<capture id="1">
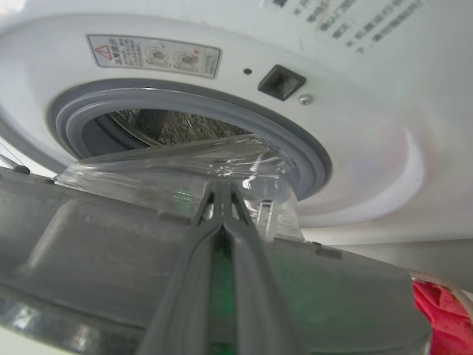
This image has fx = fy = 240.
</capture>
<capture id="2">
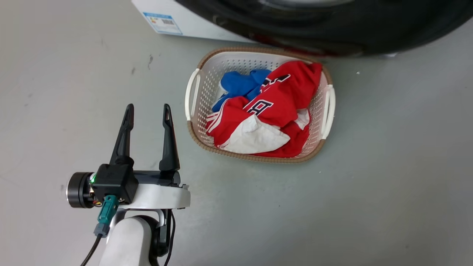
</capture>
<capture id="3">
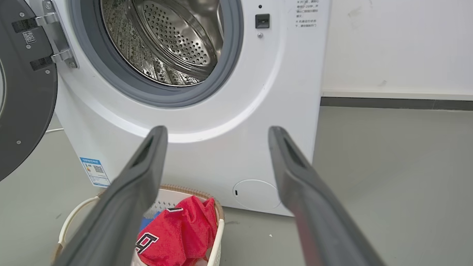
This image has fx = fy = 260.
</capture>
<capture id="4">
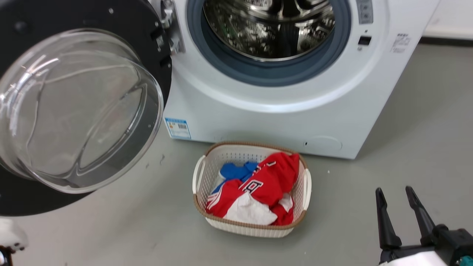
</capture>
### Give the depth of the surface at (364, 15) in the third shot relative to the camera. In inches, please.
Looking through the camera, the surface at (364, 15) in the third shot is about 34.9 inches away.

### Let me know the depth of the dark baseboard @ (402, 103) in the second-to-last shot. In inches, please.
From where the picture was taken, the dark baseboard @ (402, 103) in the second-to-last shot is about 40.8 inches away.

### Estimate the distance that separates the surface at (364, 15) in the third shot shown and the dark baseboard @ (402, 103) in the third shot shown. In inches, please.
The straight-line distance between the surface at (364, 15) in the third shot shown and the dark baseboard @ (402, 103) in the third shot shown is 15.0 inches.

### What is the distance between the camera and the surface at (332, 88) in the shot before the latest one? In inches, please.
The surface at (332, 88) in the shot before the latest one sits 41.7 inches from the camera.

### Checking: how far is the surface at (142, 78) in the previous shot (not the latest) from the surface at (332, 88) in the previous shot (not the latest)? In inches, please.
The vector from the surface at (142, 78) in the previous shot (not the latest) to the surface at (332, 88) in the previous shot (not the latest) has a length of 30.5 inches.

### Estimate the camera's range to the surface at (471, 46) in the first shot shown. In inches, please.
The surface at (471, 46) in the first shot shown sits 3.7 inches from the camera.

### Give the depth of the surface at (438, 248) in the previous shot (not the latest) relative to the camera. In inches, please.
Seen from the camera, the surface at (438, 248) in the previous shot (not the latest) lies at a depth of 23.3 inches.

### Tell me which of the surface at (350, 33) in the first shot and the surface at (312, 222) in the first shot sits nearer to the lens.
Between the surface at (350, 33) in the first shot and the surface at (312, 222) in the first shot, the one closer to the camera is the surface at (350, 33) in the first shot.

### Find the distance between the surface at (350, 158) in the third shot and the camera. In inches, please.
The depth at the surface at (350, 158) in the third shot is 32.9 inches.

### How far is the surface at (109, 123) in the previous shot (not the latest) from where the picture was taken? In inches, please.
Along the camera's viewing axis, the surface at (109, 123) in the previous shot (not the latest) is 22.7 inches out.

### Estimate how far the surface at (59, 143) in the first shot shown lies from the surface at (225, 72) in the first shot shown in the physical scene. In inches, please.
The Euclidean distance from the surface at (225, 72) in the first shot shown to the surface at (59, 143) in the first shot shown measures 9.7 inches.

